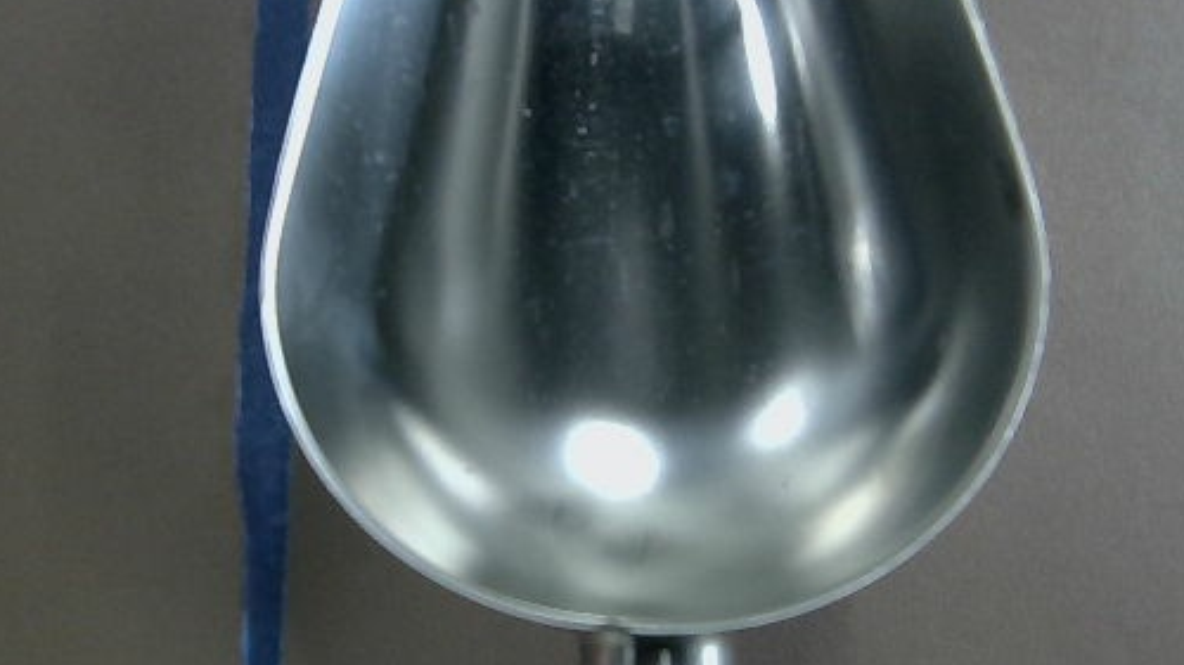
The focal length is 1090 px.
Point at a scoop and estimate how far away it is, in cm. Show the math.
Location: (657, 280)
Edge pixels: (268, 345), (1038, 345)
Span in the image = 1038 - 268 = 770 px
Real span: about 10.2 cm
Depth = focal length * real span / span in the image = 1090 * 10.2 / 770 = 14.4 cm
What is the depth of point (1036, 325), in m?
0.148
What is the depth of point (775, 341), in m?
0.147
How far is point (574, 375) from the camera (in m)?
0.146
